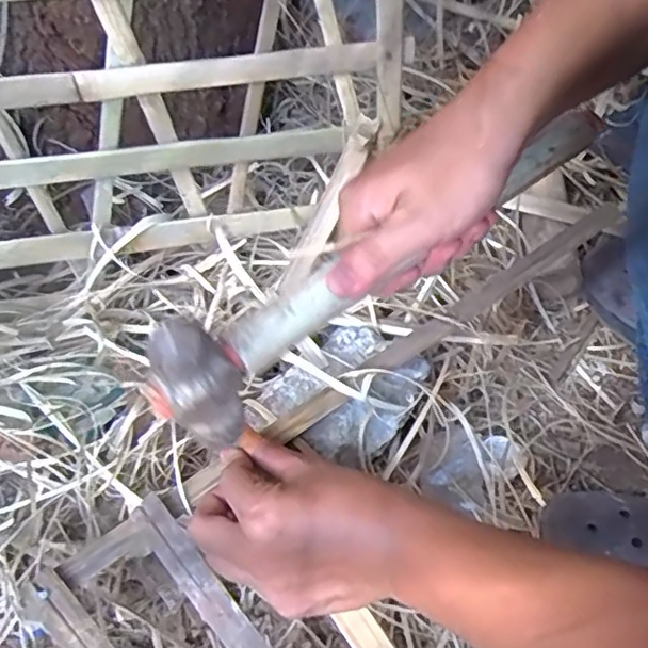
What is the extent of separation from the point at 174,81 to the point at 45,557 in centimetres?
33.6

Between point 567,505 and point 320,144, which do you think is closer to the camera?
point 567,505

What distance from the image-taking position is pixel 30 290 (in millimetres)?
551

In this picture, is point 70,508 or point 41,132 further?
point 41,132

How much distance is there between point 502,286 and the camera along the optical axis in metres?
0.488

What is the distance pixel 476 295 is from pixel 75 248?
1.041 ft

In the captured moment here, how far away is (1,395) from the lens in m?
0.479

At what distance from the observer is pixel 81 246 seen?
0.502m

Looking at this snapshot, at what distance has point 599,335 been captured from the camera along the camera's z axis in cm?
57.1

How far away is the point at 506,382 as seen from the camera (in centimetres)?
52.7

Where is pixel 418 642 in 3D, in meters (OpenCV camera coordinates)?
(0.059, 0.198, 0.393)

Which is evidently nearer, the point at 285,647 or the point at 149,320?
the point at 285,647

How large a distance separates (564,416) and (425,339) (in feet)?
0.521

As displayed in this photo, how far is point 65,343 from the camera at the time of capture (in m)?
0.487

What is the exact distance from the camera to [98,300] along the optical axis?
1.658ft

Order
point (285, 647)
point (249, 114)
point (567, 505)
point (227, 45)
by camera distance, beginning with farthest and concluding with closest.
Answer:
1. point (227, 45)
2. point (249, 114)
3. point (567, 505)
4. point (285, 647)

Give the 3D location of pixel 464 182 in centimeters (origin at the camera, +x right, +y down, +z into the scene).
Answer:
(6.5, -6.5, 29.2)

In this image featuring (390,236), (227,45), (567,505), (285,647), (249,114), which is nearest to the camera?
(390,236)

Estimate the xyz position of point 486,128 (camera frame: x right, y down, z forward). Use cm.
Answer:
(7.5, -9.0, 29.1)

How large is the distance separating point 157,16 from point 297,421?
361mm

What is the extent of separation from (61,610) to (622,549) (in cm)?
34.3

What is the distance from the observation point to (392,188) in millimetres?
301

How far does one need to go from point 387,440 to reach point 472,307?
0.391 ft
